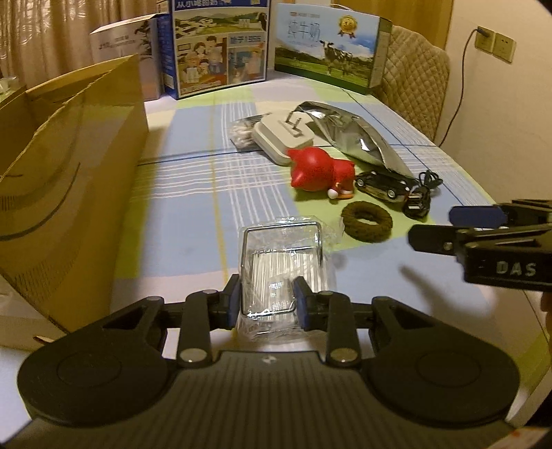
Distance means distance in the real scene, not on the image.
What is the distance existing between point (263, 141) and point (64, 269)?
244mm

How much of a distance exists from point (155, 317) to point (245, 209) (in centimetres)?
17.2

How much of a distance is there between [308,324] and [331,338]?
3.1 centimetres

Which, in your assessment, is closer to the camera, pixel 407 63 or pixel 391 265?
pixel 391 265

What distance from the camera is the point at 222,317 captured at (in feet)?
0.320

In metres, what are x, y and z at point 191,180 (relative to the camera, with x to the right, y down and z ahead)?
(-0.086, -0.042, 0.273)

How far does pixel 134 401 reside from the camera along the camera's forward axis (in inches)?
1.55

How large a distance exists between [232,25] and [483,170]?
0.883 m

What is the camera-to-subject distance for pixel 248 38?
447mm

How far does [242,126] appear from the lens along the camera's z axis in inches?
12.39

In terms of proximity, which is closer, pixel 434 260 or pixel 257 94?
pixel 434 260

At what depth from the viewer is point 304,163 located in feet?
0.791

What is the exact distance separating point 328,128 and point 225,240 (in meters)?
0.217

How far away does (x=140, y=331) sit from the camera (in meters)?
0.067

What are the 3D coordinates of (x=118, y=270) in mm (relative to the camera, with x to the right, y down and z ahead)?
(-125, 43, 183)

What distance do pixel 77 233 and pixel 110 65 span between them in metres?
0.271

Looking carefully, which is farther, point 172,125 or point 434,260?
point 172,125

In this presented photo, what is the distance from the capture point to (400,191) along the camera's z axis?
0.776 feet

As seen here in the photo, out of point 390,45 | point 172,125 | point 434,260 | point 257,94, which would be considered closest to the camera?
point 434,260

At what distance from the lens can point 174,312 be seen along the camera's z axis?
9.4 cm

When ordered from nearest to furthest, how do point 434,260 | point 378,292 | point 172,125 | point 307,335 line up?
point 307,335 → point 378,292 → point 434,260 → point 172,125

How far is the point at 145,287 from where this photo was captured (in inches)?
6.91

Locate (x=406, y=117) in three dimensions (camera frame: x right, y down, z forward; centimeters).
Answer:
(48.6, -35.7, 77.0)
